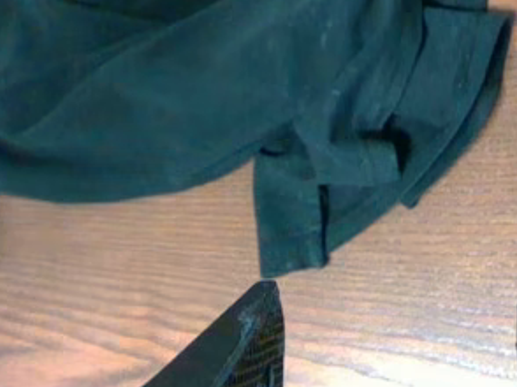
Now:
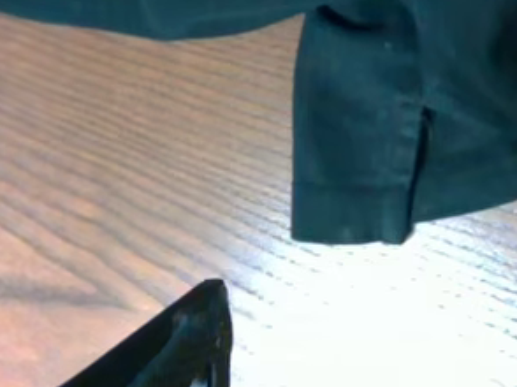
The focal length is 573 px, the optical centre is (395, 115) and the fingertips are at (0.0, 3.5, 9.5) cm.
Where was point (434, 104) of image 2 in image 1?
[322, 181]
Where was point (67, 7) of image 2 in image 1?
[124, 188]
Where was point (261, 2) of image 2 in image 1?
[225, 149]
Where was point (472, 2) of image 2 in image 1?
[316, 119]
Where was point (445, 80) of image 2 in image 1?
[322, 164]
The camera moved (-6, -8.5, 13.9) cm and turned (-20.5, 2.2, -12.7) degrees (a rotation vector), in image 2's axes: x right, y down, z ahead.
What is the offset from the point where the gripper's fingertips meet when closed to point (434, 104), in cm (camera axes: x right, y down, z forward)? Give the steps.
Same point in image 1: (322, 181)
Lens distortion: small
Corrected for the turn = (322, 181) rotated by (20.5, -2.2, 12.7) degrees = (307, -47)
Disparity in y = -47 − 104 = -151 px
Pixels from centre = -47 − 115 = -162 px
Depth = (focal length × move down − pixels from centre × move ahead) / disparity = (573 × (-8.5) − (-162) × 13.9) / (-151) = (-4870.5 − (-2251.8)) / (-151) = -2618.7 / (-151) = 17.3 cm
Right of the camera = (x − centre x) × depth / focal length = (434 − 395) × 17.3 / 573 = 1.2 cm
Down from the camera = (y − centre y) × depth / focal length = (104 − 115) × 17.3 / 573 = -0.3 cm
From the fingertips = (right, down, depth) − fingertips = (1.2, -0.3, 17.3) − (0.0, 3.5, 9.5) = (1.2, -3.8, 7.8) cm
Between the fingers? no
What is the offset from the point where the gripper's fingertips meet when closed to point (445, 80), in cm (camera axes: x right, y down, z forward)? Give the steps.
Same point in image 1: (322, 164)
Lens distortion: small
Corrected for the turn = (322, 164) rotated by (20.5, -2.2, 12.7) degrees = (310, -65)
Disparity in y = -65 − 80 = -145 px
Pixels from centre = -65 − 115 = -180 px
Depth = (focal length × move down − pixels from centre × move ahead) / disparity = (573 × (-8.5) − (-180) × 13.9) / (-145) = (-4870.5 − (-2502)) / (-145) = -2368.5 / (-145) = 16.3 cm
Right of the camera = (x − centre x) × depth / focal length = (445 − 395) × 16.3 / 573 = 1.4 cm
Down from the camera = (y − centre y) × depth / focal length = (80 − 115) × 16.3 / 573 = -1.0 cm
From the fingertips = (right, down, depth) − fingertips = (1.4, -1.0, 16.3) − (0.0, 3.5, 9.5) = (1.4, -4.5, 6.8) cm
Between the fingers? no
